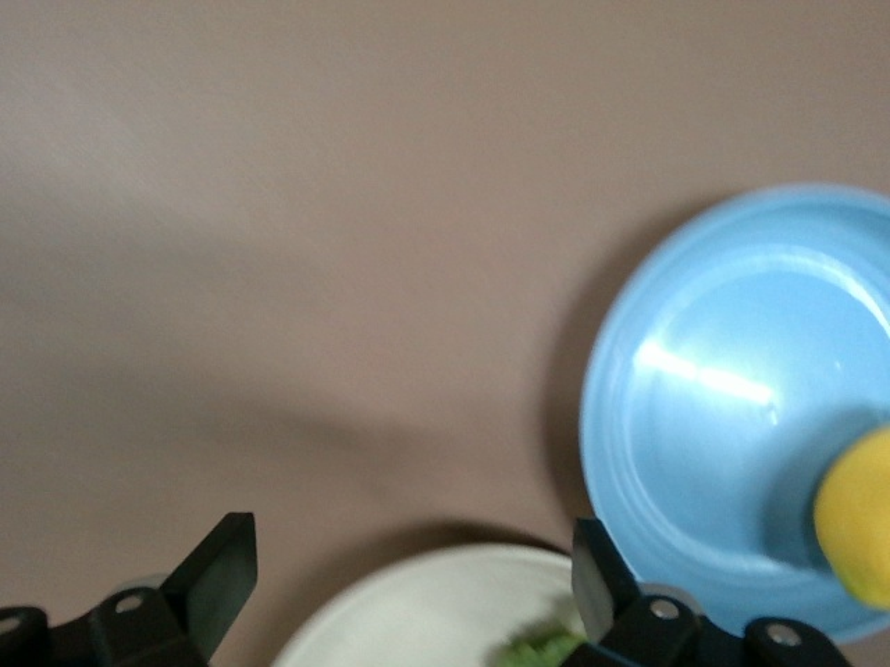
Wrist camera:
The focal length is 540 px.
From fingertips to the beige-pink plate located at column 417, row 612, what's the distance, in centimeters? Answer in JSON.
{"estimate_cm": 8.7}
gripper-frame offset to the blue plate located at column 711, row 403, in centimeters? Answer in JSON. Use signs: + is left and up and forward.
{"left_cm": -12.9, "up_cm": 2.6, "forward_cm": 8.2}
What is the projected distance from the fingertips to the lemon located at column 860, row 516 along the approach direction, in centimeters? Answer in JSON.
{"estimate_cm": 4.8}
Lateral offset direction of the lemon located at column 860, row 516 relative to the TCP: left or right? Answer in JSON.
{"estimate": "right"}
